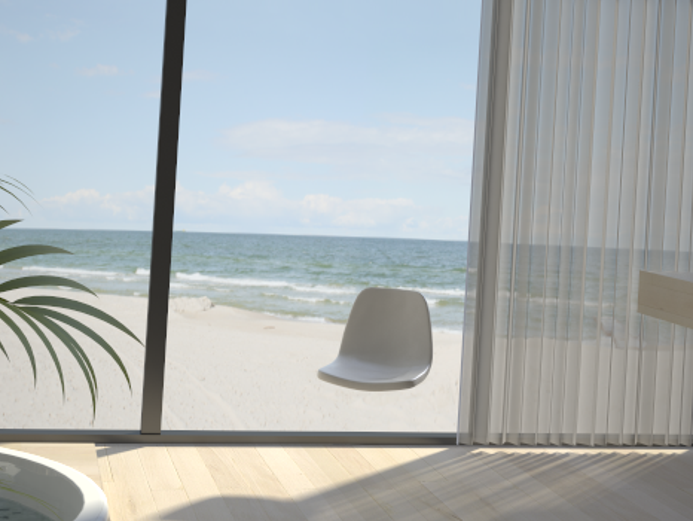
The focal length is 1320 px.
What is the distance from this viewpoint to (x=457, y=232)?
51.6 ft

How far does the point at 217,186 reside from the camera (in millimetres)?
15519

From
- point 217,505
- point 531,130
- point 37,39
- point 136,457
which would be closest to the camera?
point 217,505

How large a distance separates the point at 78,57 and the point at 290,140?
2.66m

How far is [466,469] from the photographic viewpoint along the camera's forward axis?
5177mm

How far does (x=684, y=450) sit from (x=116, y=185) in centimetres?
1051

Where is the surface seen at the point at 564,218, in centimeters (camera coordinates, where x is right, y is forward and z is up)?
(91, 552, 18)

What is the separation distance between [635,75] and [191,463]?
2418 millimetres

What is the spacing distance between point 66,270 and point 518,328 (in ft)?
34.5

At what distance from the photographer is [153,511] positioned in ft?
14.3

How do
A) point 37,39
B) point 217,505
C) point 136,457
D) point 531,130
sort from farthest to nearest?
1. point 37,39
2. point 531,130
3. point 136,457
4. point 217,505

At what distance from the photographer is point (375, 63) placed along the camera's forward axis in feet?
51.0

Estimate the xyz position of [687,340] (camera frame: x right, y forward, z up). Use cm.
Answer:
(146, 570, -34)

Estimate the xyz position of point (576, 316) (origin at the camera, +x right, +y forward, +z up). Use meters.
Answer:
(0.96, 5.55, -0.23)

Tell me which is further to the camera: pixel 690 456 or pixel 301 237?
pixel 301 237

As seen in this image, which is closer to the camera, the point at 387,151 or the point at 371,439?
the point at 371,439

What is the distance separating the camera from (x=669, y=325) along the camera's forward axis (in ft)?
18.5

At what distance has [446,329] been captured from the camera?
51.9ft

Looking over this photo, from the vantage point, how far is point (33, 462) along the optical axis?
14.0 feet

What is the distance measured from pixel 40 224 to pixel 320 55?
12.5ft

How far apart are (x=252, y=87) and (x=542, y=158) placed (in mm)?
10316

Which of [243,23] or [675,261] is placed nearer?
[675,261]

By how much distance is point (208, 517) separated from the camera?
433cm
